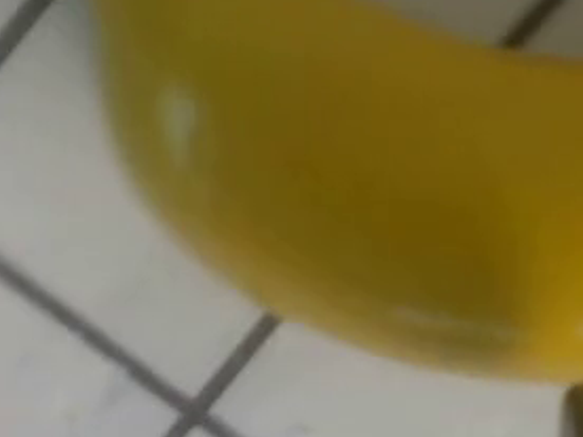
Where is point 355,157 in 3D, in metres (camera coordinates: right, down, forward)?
(0.007, -0.007, 0.147)

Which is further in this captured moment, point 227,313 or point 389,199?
point 227,313

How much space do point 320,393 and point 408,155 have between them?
5.1 cm

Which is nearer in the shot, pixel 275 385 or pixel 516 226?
pixel 516 226

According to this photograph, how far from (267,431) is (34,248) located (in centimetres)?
4.2

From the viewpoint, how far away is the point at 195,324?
0.602 feet

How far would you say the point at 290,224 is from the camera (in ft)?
0.486

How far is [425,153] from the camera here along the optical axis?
147 mm

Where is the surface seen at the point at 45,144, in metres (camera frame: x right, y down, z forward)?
(-0.033, -0.010, 0.178)

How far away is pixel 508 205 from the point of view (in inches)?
5.74

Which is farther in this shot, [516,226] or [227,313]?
[227,313]

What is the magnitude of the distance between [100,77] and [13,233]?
1.24 inches

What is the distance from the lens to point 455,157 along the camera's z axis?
147mm

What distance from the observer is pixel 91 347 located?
184mm

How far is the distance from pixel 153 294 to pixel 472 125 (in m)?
0.057

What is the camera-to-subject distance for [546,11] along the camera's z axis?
0.172 meters

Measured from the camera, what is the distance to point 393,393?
7.27 inches
